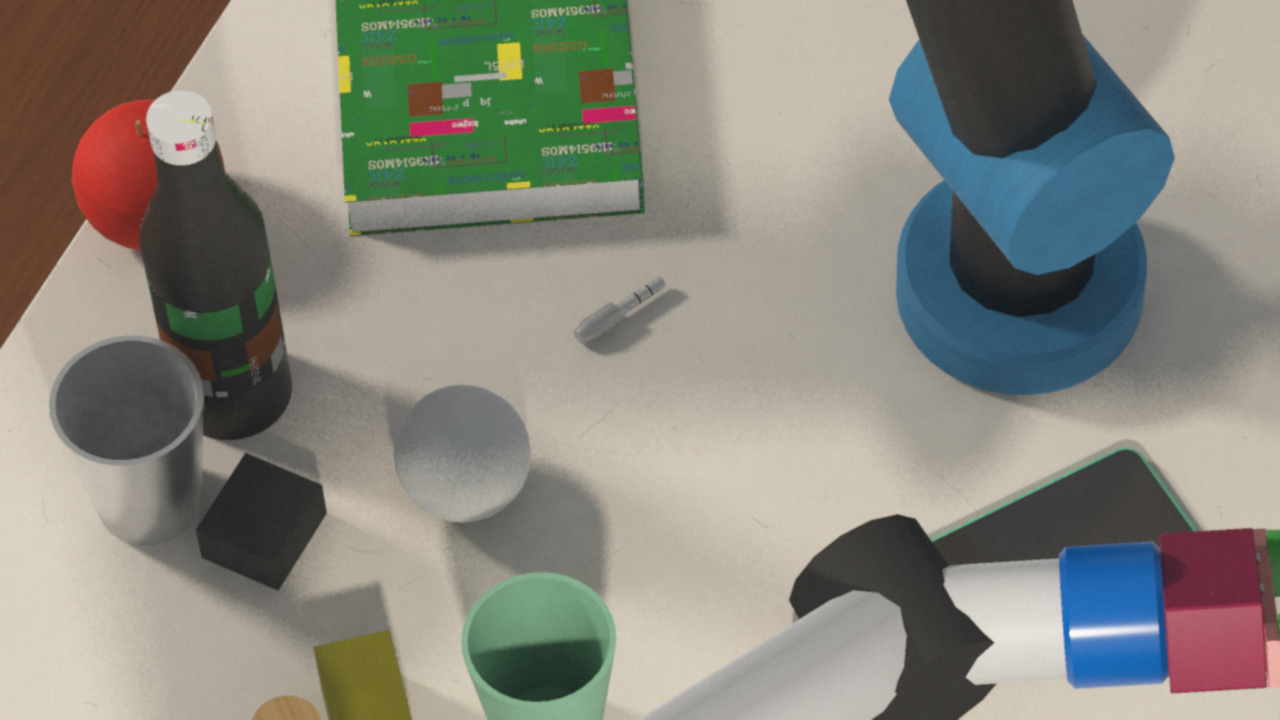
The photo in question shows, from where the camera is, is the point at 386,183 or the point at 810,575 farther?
the point at 386,183

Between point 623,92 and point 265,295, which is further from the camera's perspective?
point 623,92

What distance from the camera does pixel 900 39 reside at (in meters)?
2.40

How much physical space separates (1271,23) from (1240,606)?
22.92 inches

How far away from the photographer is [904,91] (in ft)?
7.17

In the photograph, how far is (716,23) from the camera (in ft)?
7.90

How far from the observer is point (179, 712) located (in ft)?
7.19

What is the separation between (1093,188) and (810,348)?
0.20 m

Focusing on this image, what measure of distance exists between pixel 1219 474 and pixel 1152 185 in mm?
158

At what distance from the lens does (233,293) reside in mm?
2173

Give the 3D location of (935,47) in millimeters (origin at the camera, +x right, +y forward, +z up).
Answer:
(133, 2065, 141)

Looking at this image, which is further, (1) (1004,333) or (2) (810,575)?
(1) (1004,333)

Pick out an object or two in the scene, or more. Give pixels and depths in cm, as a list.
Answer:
- cup [540, 649]: 216.7 cm
- block [261, 521]: 221.8 cm

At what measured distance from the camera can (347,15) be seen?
237.8 cm

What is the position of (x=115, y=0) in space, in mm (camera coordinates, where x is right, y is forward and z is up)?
(-403, 3530, 277)

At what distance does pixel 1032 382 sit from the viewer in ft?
7.42

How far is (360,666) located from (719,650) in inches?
6.92

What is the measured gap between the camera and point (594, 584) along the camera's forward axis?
2.22 meters
